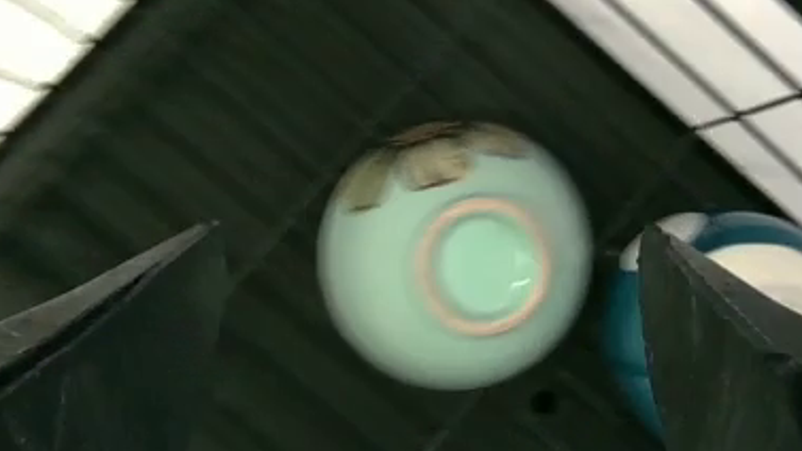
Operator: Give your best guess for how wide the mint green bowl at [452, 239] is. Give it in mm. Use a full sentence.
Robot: The mint green bowl at [452, 239] has a width of 115 mm.
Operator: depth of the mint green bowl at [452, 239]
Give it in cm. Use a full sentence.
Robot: The mint green bowl at [452, 239] lies at roughly 32.1 cm from the camera.
